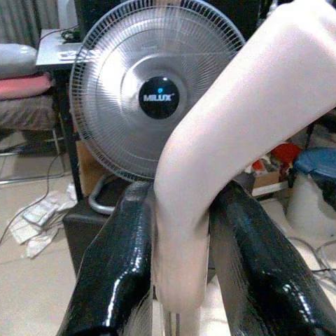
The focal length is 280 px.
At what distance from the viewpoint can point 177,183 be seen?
0.258 feet

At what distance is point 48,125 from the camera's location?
139.9 centimetres

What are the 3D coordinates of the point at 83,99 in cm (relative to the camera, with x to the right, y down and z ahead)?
(-21.8, -17.6, 72.0)

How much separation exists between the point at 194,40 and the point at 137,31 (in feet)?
0.465

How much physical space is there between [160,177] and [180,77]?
63.4cm

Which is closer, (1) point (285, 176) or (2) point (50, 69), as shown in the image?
(2) point (50, 69)

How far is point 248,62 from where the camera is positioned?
67mm

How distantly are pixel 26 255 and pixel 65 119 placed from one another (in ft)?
1.913

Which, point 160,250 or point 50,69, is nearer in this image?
point 160,250

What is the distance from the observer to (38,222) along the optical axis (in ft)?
3.626

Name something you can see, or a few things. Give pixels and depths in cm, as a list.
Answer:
- cream dustpan handle (243, 133): 7.1 cm

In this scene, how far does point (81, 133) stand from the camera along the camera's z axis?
29.94 inches

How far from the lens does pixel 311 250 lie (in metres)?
1.117

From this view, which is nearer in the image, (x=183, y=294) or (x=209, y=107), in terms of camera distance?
(x=209, y=107)

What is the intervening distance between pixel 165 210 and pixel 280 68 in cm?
4.8

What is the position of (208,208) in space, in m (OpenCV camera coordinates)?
(0.012, 0.012, 0.086)

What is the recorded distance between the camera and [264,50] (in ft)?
0.215

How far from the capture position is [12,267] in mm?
1029
